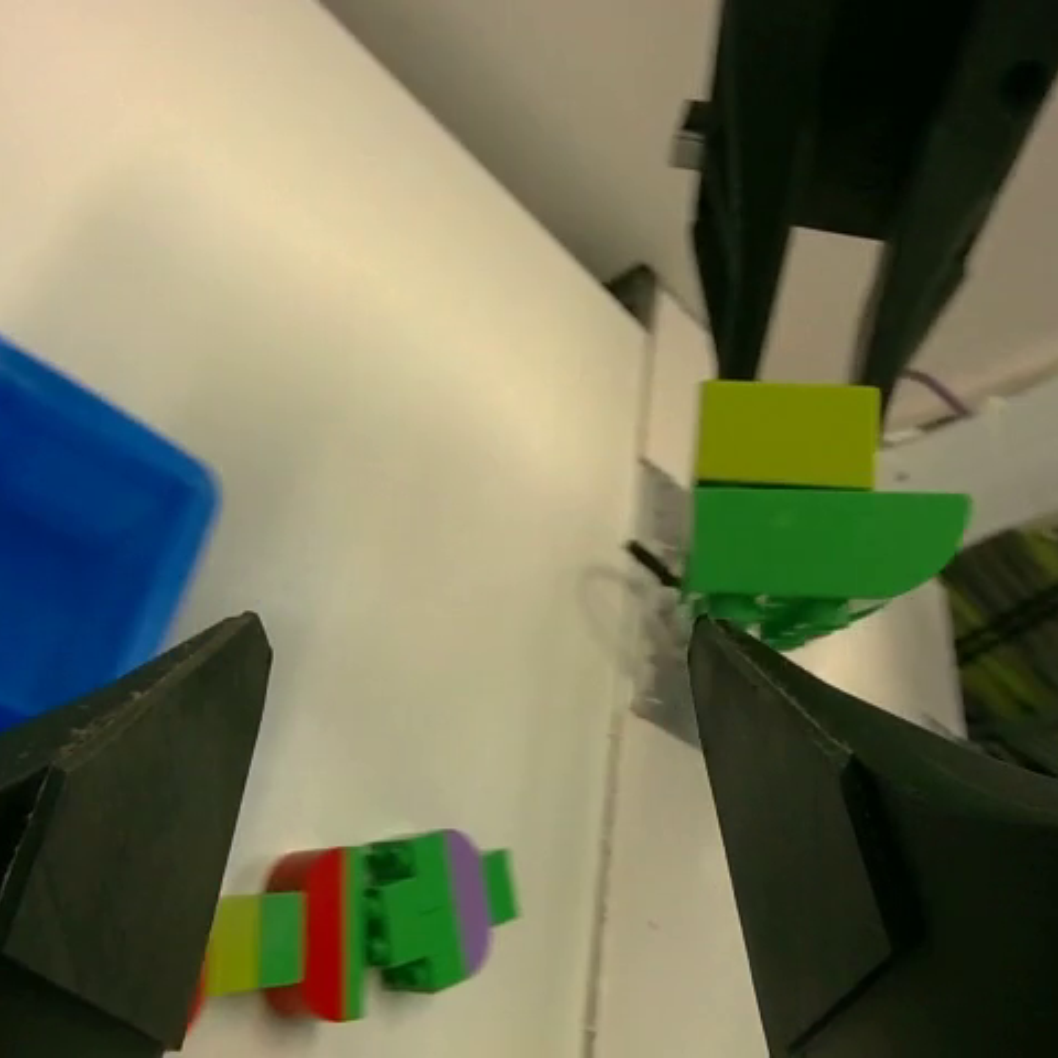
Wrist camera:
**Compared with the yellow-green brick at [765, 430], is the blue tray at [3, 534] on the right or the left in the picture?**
Left.

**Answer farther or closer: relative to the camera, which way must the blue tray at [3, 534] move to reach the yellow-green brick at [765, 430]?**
Closer.

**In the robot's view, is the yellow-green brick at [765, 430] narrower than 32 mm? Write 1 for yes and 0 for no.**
1

